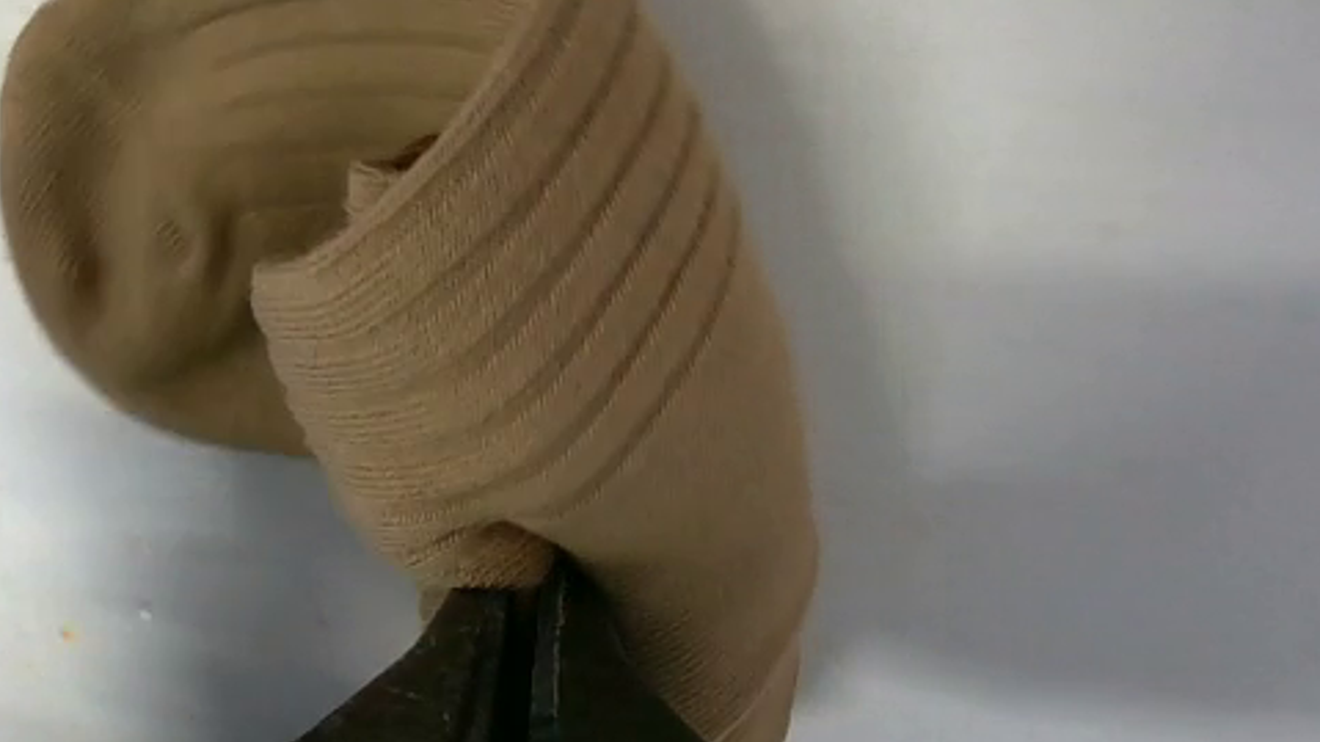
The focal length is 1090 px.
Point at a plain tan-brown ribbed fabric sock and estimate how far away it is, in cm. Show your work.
Position in the image: (367, 103)
Endpoints: (340, 493), (635, 1)
Span in the image = sqrt((635 - 340)^2 + (493 - 1)^2) = 574 px
Real span: about 6.2 cm
Distance from the camera = focal length * real span / span in the image = 1090 * 6.2 / 574 = 11.8 cm
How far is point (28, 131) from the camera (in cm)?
13.4
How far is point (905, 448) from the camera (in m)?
0.144
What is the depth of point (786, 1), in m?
0.129
